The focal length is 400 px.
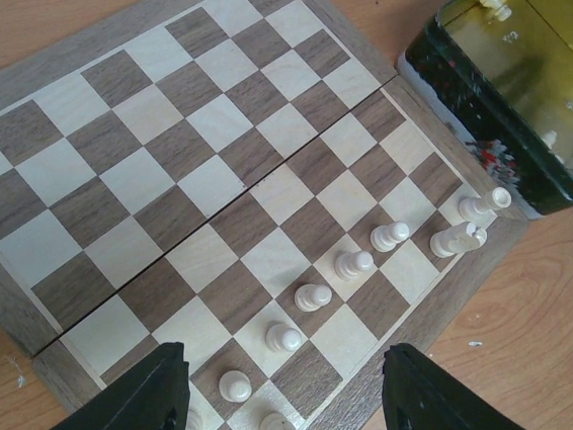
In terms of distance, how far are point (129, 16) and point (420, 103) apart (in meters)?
0.204

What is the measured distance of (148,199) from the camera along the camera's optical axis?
0.727 feet

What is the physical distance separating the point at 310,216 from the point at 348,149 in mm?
54

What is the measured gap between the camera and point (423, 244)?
25.4 cm

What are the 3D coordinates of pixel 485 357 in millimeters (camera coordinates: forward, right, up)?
(269, 136, -98)

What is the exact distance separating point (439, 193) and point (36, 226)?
244mm

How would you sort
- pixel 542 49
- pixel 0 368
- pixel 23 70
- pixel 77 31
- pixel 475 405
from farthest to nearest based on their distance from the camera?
1. pixel 542 49
2. pixel 77 31
3. pixel 23 70
4. pixel 0 368
5. pixel 475 405

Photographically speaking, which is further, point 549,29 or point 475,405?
point 549,29

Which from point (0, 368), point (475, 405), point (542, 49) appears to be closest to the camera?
point (475, 405)

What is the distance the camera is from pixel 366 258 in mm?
213

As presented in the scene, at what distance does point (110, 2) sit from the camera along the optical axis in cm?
27.8

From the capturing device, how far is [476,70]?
253 millimetres

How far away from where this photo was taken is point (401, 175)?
0.867 feet

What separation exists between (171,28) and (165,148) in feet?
0.278

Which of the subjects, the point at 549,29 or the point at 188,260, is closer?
the point at 188,260

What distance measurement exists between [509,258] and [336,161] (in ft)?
0.512

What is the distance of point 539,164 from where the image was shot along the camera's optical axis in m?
0.257

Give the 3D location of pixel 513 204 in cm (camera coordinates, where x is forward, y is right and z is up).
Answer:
(28.0, 16.1, 0.7)

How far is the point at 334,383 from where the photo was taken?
0.217 m

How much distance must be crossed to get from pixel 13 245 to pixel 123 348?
7.7 centimetres

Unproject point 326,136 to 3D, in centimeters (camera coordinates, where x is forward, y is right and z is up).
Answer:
(25.9, 2.6, 5.1)

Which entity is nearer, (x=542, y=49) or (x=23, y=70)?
(x=23, y=70)

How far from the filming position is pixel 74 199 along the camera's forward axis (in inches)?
8.36
